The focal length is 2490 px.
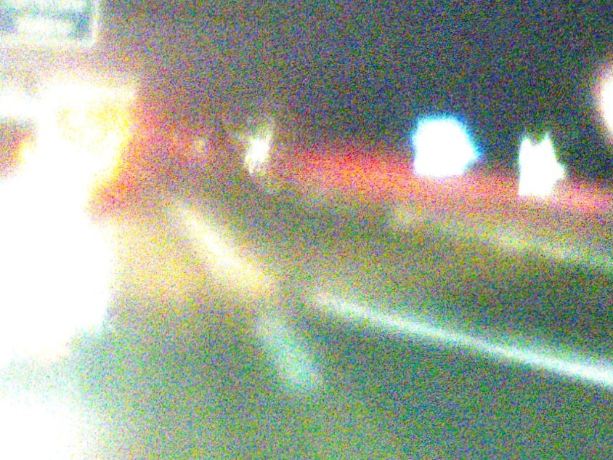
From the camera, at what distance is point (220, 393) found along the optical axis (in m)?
14.9

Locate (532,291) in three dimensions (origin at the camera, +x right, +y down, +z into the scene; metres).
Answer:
(2.81, 0.75, 31.17)

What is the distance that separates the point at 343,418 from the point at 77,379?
145cm

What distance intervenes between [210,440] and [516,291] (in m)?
18.9

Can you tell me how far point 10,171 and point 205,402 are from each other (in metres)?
1.94

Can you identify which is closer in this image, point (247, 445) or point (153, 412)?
point (247, 445)

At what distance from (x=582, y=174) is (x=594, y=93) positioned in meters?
1.05

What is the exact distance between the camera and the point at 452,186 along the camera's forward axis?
152 feet

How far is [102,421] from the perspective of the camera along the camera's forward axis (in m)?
13.2

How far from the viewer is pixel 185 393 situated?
14732mm

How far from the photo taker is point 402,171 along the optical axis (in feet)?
152

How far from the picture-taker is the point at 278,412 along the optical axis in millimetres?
13549

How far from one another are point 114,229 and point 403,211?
32842 millimetres

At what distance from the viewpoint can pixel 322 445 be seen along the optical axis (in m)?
12.9

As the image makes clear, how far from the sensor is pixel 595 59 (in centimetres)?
3116

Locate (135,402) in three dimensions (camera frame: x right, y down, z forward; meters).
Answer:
(-0.95, 0.96, 13.86)

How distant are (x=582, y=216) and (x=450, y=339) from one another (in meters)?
11.3

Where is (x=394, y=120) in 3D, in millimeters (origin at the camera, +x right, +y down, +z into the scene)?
(1626, -2020, 46381)

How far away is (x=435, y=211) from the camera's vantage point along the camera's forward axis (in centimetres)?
4639
